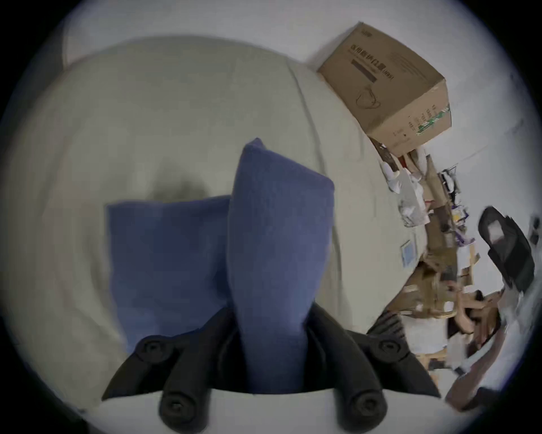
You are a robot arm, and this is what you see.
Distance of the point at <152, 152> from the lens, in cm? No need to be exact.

15 cm

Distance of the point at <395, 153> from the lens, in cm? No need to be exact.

72 cm

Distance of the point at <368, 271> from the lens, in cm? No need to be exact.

28 cm

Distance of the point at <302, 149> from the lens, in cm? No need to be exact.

28 cm

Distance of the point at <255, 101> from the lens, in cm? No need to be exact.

26 cm

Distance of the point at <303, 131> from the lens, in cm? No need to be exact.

30 cm

